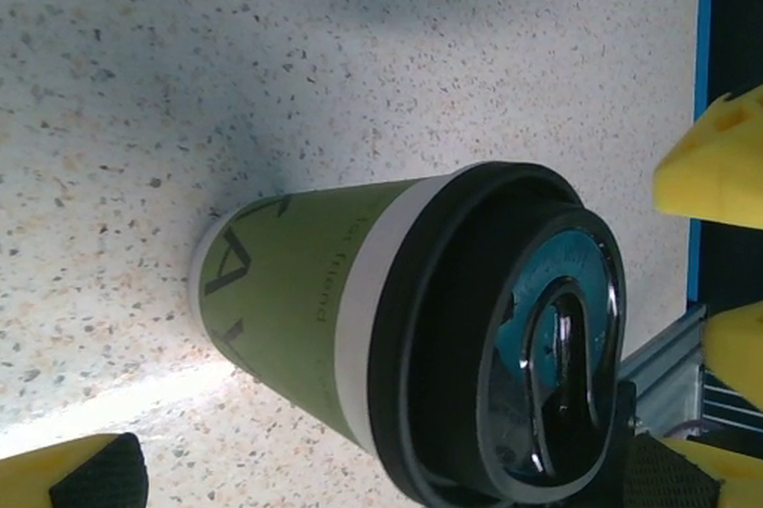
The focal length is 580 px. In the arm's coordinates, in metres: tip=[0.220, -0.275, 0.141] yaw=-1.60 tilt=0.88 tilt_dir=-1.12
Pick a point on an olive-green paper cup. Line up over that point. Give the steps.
Olive-green paper cup: pixel (304, 300)
Spot straight below the gripper: (86, 329)
Error right in the picture ≈ 0.022 m
Error up in the picture ≈ 0.018 m
Picture right, in the arm's axes = (cos(yaw), sin(yaw)) = (cos(-1.60), sin(-1.60)) = (-0.029, -1.000)
Picture up, in the arm's axes = (-sin(yaw), cos(yaw)) = (1.000, -0.029)
Move = error right * picture right + error up * picture up = 0.022 * (-0.029, -1.000) + 0.018 * (1.000, -0.029) = (0.017, -0.023) m
New position = tip + move = (0.220, -0.275) + (0.017, -0.023) = (0.237, -0.298) m
Distance to move = sqrt(0.017^2 + (-0.023)^2) = 0.029 m
Lined up before the move (within 0.02 m)? 0.029 >= 0.02, so no
